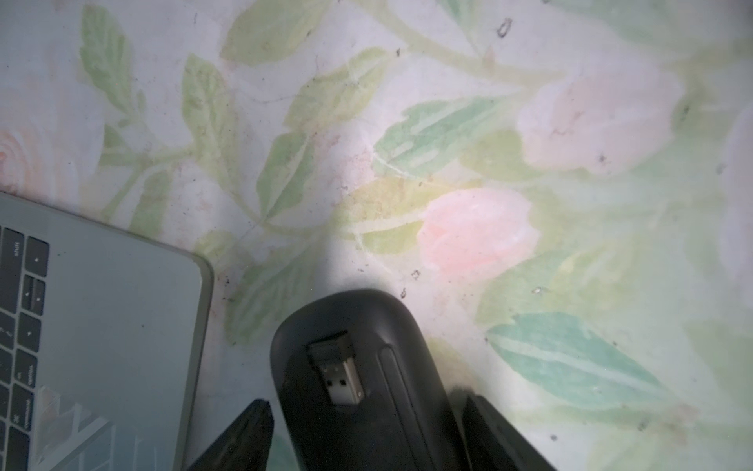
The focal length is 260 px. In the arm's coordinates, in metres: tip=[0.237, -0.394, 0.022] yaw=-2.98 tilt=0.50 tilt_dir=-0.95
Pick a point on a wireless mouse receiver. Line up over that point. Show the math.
Wireless mouse receiver: at (339, 374)
Where the gripper would land: (368, 402)
Gap right in the image ≈ -0.004 m
Gap up in the image ≈ 0.018 m
Image right, in the arm's axes = (cos(yaw), sin(yaw)) = (cos(-2.98), sin(-2.98)) = (-0.987, -0.161)
Image up, in the arm's axes = (-sin(yaw), cos(yaw)) = (0.161, -0.987)
Move = gap right · image right + gap up · image up = -0.004 · (-0.987, -0.161) + 0.018 · (0.161, -0.987) = (0.007, -0.017) m
Target = tip + move = (0.237, -0.394) + (0.007, -0.017) = (0.244, -0.411) m
Length of the move = √(0.007² + (-0.017)²) = 0.018 m
Already lined up (within 0.02 m)? 0.018 < 0.02, so yes
